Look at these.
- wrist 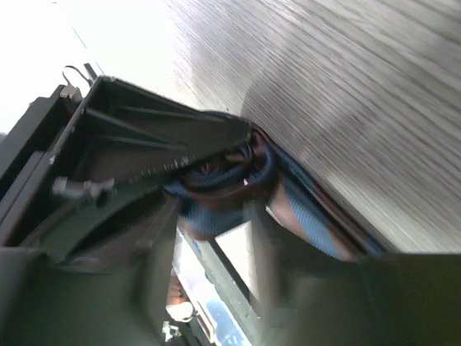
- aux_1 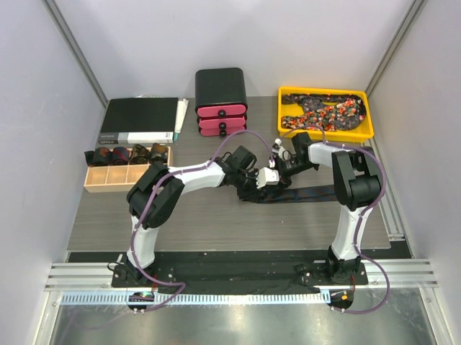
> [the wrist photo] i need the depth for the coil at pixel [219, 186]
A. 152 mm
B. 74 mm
A.
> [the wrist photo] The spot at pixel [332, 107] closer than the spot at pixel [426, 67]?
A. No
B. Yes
A.
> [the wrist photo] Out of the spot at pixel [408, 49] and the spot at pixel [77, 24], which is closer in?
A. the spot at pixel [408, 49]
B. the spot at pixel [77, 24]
A.
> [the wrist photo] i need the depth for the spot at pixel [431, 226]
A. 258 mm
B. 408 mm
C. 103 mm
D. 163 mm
C.
